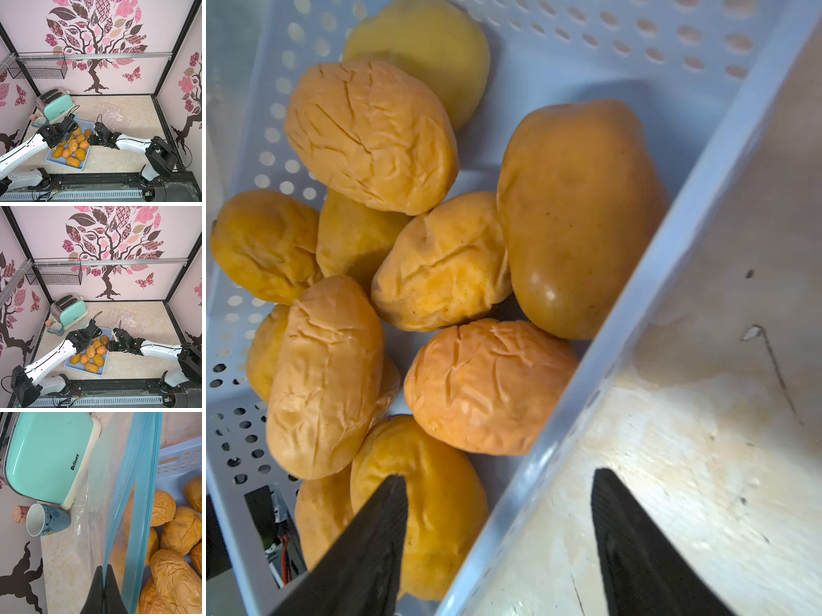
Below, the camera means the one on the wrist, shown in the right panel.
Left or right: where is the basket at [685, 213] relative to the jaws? I'm going with right.
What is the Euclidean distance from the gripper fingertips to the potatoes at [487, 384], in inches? Around 1.8 in to the potatoes at [487, 384].
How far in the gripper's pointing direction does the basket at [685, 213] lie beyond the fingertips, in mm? 9 mm ahead.
